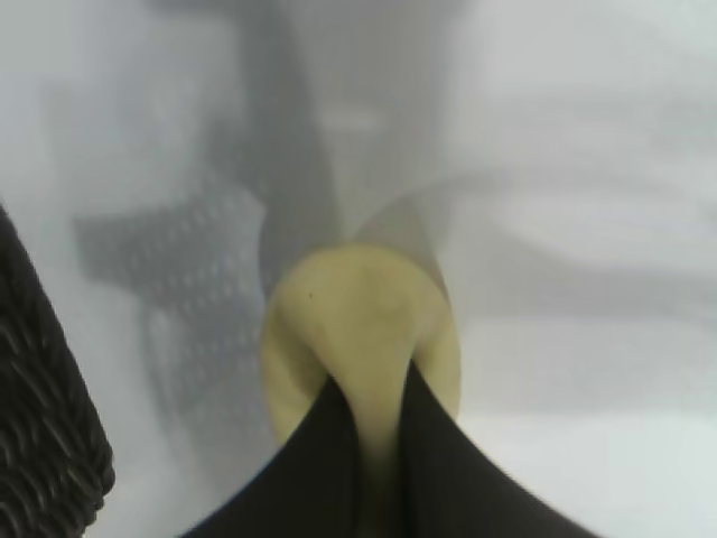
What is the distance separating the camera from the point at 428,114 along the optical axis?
13.5cm

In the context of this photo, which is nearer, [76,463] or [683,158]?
[683,158]

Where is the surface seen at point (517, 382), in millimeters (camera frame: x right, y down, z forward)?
(39, 32, 147)

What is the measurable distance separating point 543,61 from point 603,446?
0.306 ft

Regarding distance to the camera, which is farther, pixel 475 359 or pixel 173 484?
pixel 173 484

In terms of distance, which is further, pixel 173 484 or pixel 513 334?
pixel 173 484

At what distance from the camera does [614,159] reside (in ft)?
0.41

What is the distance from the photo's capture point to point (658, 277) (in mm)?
129

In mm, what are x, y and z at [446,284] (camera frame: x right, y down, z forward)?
(21, 7, 145)

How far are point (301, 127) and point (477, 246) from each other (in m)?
0.05

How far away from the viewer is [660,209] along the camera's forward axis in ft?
0.41

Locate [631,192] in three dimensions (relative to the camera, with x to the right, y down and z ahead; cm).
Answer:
(5.8, -1.4, 12.5)

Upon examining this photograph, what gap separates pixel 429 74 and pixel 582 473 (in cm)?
10.6

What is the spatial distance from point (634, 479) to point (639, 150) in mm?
80

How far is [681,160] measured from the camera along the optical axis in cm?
12.1

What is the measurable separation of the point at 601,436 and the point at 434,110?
0.09m

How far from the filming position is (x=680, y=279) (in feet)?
0.42

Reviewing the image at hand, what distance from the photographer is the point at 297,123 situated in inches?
5.74

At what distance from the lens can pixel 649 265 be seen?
129 millimetres

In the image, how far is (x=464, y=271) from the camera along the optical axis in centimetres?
14.3

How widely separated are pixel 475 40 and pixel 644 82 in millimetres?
36
